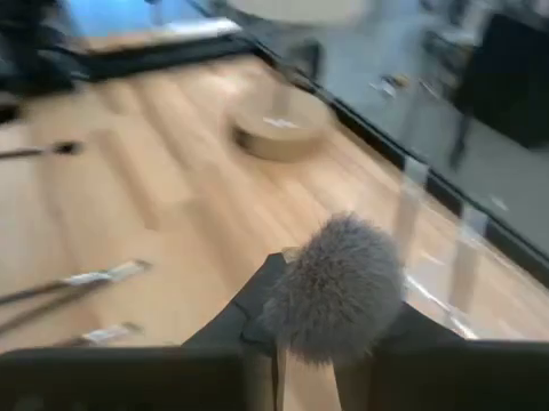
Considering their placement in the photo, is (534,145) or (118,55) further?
(534,145)

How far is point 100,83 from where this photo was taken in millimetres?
574

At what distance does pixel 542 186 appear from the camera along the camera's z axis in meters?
1.92

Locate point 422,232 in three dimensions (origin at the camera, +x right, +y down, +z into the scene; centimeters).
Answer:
(16.5, 3.0, 41.5)

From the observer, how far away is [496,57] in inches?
82.71

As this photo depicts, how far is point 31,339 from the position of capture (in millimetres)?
288

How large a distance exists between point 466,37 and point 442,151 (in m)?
1.45

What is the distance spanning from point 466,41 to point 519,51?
0.95 m

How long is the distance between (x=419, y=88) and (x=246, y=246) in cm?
258.4

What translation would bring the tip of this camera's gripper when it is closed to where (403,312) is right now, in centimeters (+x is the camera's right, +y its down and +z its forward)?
(1.5, 0.1, -3.9)

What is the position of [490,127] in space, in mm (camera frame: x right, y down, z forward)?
(1313, -477, 2266)

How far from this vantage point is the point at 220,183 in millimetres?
437

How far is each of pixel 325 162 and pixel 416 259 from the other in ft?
0.56

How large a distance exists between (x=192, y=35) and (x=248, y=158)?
1.174 ft

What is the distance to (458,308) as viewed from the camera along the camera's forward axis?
351 millimetres

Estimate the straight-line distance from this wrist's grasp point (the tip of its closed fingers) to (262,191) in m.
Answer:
0.33

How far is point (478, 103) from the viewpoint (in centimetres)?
225.8

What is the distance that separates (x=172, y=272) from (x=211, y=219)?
0.07 meters

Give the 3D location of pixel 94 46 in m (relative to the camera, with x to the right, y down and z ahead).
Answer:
(-0.309, -0.273, 0.627)

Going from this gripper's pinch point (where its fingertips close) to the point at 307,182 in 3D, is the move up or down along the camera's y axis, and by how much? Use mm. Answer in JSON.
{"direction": "up", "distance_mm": 48}

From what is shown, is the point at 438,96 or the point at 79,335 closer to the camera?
the point at 79,335

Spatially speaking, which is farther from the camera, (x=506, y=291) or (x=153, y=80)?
(x=153, y=80)

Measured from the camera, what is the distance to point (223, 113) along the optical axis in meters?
0.54

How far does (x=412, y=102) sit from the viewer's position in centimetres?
243.2

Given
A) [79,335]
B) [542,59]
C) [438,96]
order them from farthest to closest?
[438,96], [542,59], [79,335]

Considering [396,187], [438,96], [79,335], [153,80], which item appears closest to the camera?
[79,335]

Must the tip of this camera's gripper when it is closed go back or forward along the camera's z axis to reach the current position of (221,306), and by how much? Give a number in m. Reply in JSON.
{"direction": "forward", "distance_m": 0.217}
